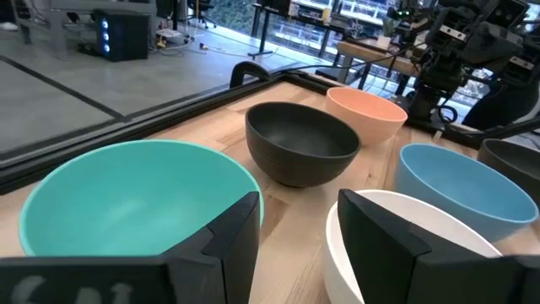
If the photo were flipped horizontally, which side would the cyan bowl at (135,203) be on, left or right?
Answer: right
Would the NumPy slice img[:, img.shape[1] // 2:] include the part of the cyan bowl at (135,203)?
Answer: no
